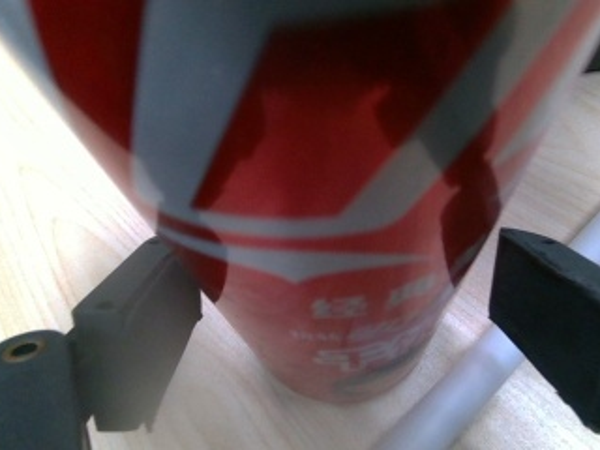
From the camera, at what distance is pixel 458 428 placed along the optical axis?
11.3 cm

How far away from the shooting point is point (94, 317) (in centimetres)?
6.2

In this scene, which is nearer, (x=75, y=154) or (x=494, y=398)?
(x=494, y=398)

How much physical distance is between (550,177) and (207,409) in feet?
0.483

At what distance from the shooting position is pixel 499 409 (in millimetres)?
115

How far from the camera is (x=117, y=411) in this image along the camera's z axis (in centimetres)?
6.5

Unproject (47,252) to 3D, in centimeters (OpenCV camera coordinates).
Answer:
(-9.9, 1.1, 16.2)

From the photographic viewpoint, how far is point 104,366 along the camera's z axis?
0.063 meters

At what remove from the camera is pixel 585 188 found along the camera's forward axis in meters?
0.148

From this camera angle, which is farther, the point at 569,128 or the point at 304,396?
the point at 569,128

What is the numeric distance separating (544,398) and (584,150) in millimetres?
99

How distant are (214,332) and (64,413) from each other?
89 mm

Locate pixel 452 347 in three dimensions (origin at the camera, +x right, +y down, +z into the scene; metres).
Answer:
(0.048, 0.038, 0.125)

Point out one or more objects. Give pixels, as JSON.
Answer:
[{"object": "can", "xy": [325, 233]}]

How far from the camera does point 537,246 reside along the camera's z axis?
0.269 feet

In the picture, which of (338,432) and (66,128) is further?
(66,128)

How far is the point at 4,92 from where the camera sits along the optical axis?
0.724 ft

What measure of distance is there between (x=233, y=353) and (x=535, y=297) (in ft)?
0.296
